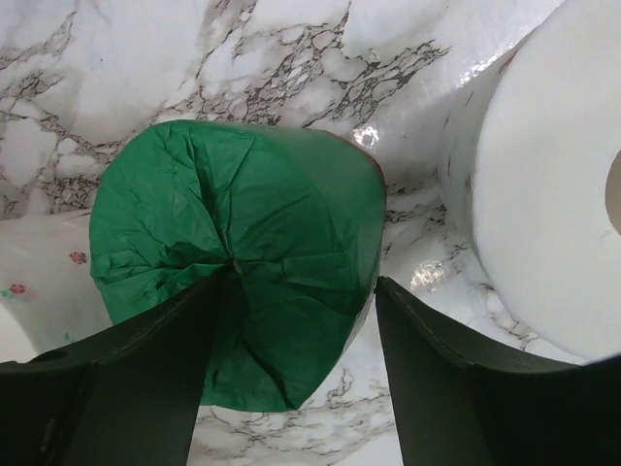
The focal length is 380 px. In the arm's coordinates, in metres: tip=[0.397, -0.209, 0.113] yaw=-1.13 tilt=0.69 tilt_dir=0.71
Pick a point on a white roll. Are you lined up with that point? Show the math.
White roll: pixel (531, 149)
Spot straight below the gripper: (296, 285)
Offset right in the image ~ 0.072 m
Offset up in the image ~ 0.051 m
Image right, in the arm's axes = (cos(yaw), sin(yaw)) = (cos(-1.13), sin(-1.13)) = (0.427, -0.904)
Image up, in the arm's axes = (-sin(yaw), cos(yaw)) = (0.904, 0.427)
Move = offset right * image right + offset up * image up = 0.072 * (0.427, -0.904) + 0.051 * (0.904, 0.427) = (0.077, -0.043) m
New position = tip + move = (0.397, -0.209) + (0.077, -0.043) = (0.474, -0.252) m
Length of the move = sqrt(0.077**2 + (-0.043)**2) = 0.088 m
Lined up (within 0.02 m)? 0.088 >= 0.02, so no
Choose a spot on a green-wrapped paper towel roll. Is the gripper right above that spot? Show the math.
Green-wrapped paper towel roll: pixel (281, 206)
Spot straight below the gripper: (296, 285)
Offset right in the image ~ 0.001 m
Offset up in the image ~ 0.034 m
Image right, in the arm's axes = (cos(yaw), sin(yaw)) = (cos(-1.13), sin(-1.13)) = (0.427, -0.904)
Image up, in the arm's axes = (-sin(yaw), cos(yaw)) = (0.904, 0.427)
Move = offset right * image right + offset up * image up = 0.001 * (0.427, -0.904) + 0.034 * (0.904, 0.427) = (0.031, 0.014) m
New position = tip + move = (0.397, -0.209) + (0.031, 0.014) = (0.428, -0.195) m
Length of the move = sqrt(0.031**2 + 0.014**2) = 0.034 m
Lined up (within 0.02 m)? 0.034 >= 0.02, so no
